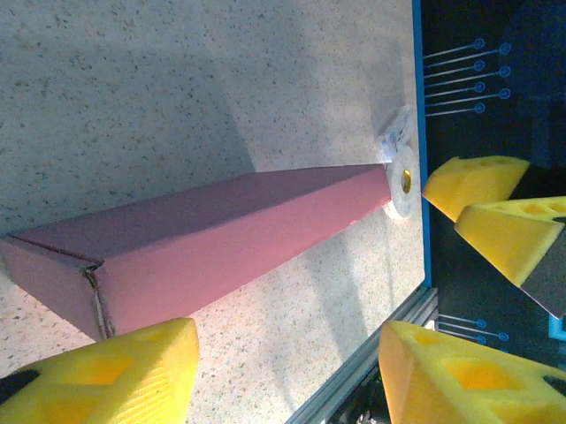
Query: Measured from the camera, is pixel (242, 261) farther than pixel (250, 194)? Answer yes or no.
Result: No.
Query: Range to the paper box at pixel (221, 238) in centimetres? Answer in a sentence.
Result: The distance from the camera to the paper box at pixel (221, 238) is 13.3 centimeters.
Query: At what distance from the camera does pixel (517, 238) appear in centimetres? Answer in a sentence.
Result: Along the camera's viewing axis, pixel (517, 238) is 15.5 centimeters out.
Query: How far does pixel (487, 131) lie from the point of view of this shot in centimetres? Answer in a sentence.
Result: The depth of pixel (487, 131) is 62.4 centimeters.
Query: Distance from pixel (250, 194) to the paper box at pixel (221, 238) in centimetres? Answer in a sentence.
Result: Going straight from the paper box at pixel (221, 238) to pixel (250, 194) covers 6.8 centimeters.
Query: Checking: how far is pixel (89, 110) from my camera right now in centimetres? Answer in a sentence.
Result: The distance between the lens and pixel (89, 110) is 21.6 centimeters.
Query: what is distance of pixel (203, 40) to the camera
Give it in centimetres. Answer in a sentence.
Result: From the lens, pixel (203, 40) is about 27.8 centimeters away.
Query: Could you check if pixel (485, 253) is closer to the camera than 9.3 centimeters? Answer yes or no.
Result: No.
